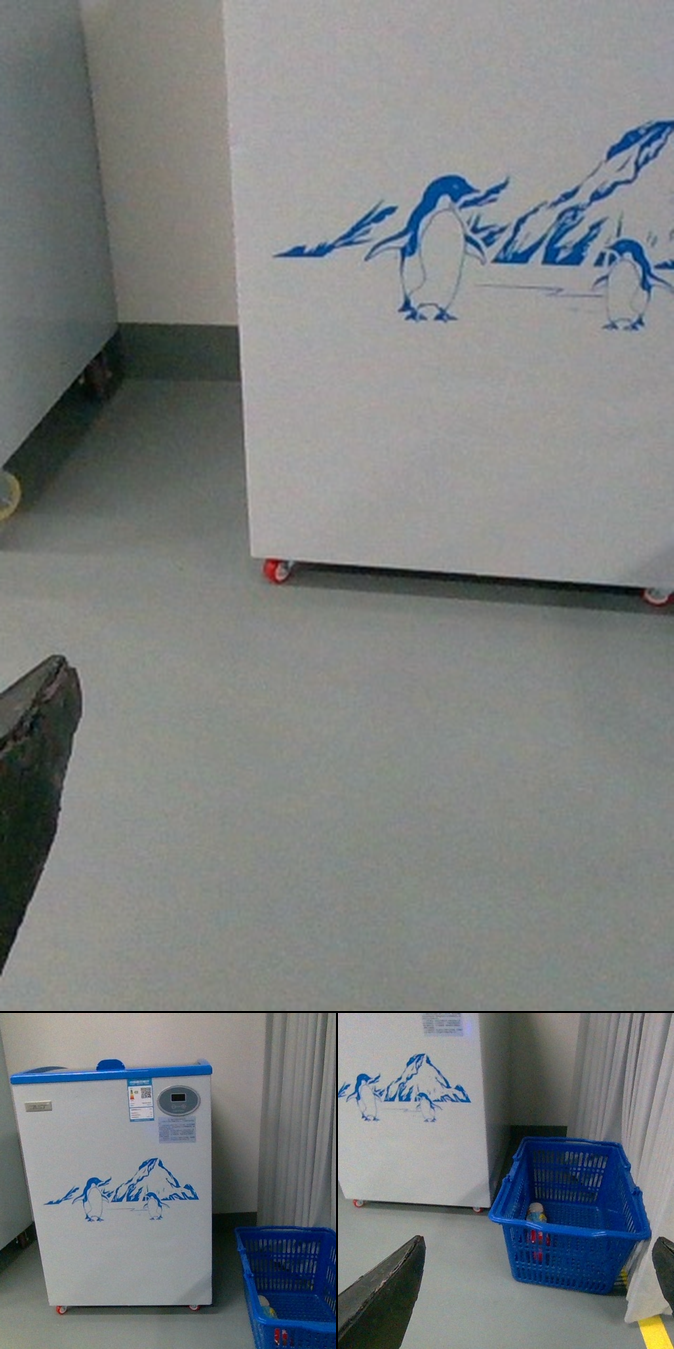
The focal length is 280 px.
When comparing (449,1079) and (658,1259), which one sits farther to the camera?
(449,1079)

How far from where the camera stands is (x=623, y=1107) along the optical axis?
75.6 centimetres

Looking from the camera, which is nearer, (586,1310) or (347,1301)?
(347,1301)

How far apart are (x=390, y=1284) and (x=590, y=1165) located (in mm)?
880

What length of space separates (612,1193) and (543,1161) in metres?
0.24

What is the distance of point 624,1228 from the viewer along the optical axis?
26.97 inches

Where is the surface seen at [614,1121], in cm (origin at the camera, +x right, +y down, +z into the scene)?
(33.3, -18.3, 84.2)

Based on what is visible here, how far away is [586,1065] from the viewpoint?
0.93 m

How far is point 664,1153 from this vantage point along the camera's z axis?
0.49 m

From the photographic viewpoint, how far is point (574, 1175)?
0.93 metres

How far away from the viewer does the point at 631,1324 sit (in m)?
0.63

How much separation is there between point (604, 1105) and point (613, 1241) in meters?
0.48

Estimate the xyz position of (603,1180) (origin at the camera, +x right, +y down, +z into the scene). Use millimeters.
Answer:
(319, -3, 900)

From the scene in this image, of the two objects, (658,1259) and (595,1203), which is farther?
(595,1203)

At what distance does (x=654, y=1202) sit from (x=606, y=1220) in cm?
33.9

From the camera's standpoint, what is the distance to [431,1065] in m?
0.69

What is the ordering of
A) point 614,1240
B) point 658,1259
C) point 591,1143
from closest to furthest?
1. point 658,1259
2. point 614,1240
3. point 591,1143

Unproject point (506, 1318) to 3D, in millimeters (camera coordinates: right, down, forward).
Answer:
(3, 328, 658)

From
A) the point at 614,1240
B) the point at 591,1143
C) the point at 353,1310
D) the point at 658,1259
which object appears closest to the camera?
the point at 353,1310

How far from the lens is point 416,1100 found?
75.2cm

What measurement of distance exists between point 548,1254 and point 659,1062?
467 mm

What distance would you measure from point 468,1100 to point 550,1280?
511 millimetres

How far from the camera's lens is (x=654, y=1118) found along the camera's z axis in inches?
21.54
